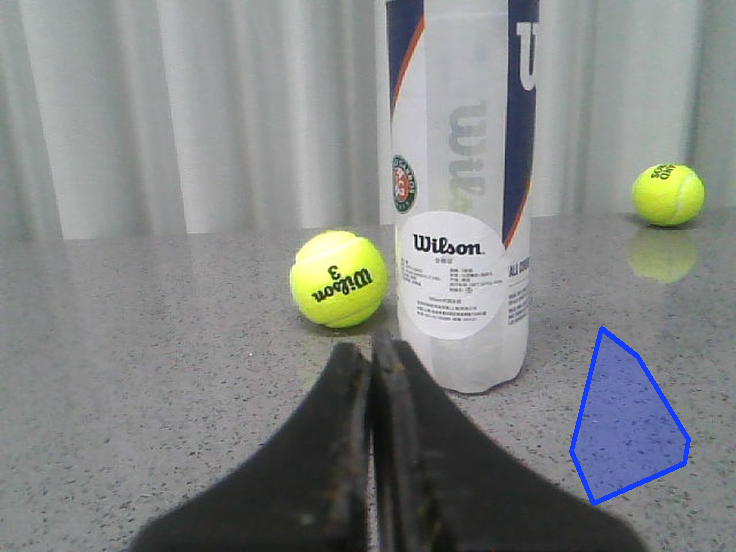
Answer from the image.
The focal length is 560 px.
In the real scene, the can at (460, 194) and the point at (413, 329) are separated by 8.1 centimeters, point to point.
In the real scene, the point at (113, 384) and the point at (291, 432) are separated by 30.3 centimeters, point to point.
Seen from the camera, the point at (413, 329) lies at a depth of 31.1 centimeters.
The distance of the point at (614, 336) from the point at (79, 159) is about 59.4 centimeters.
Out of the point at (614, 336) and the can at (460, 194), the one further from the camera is the point at (614, 336).
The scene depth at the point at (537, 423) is 28.5 centimeters.
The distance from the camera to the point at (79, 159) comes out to 65.7 centimeters.
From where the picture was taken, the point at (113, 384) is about 34.3 centimeters away.
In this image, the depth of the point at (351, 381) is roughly 10.1 centimeters.
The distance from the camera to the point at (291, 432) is 8.2 centimeters.
